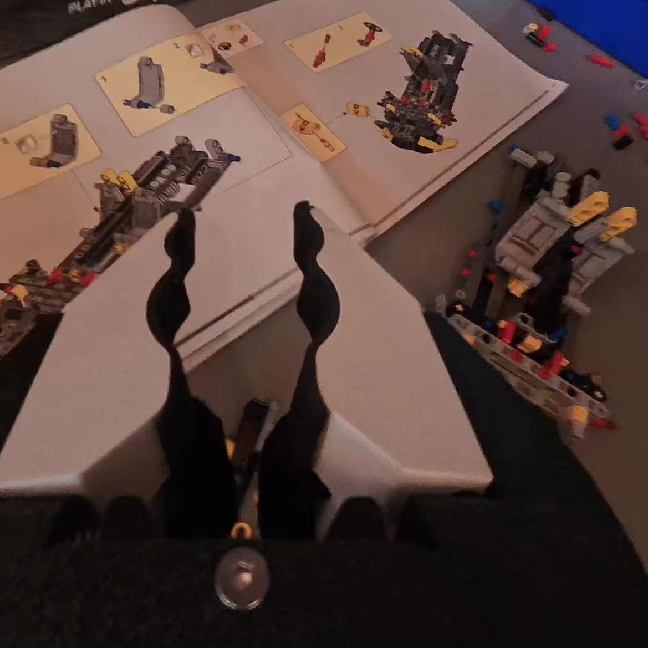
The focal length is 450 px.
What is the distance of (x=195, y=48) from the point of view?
241 millimetres

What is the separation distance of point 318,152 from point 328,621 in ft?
0.872

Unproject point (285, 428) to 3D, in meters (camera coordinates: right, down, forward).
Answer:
(-0.020, 0.047, 0.215)

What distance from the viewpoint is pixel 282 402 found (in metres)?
0.222

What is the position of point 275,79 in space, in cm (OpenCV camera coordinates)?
(-3.4, -16.9, 28.6)

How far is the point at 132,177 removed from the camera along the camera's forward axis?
22.0 cm

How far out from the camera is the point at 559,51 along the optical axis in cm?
42.8

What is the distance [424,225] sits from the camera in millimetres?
294

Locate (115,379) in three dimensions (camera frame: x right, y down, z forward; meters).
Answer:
(-0.037, 0.010, 0.075)

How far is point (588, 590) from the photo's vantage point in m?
0.063

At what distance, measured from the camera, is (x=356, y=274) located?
4.29 inches

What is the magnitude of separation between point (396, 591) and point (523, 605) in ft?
0.044

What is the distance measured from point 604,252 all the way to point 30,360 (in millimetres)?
298

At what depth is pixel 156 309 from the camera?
0.091 meters

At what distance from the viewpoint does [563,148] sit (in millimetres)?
374
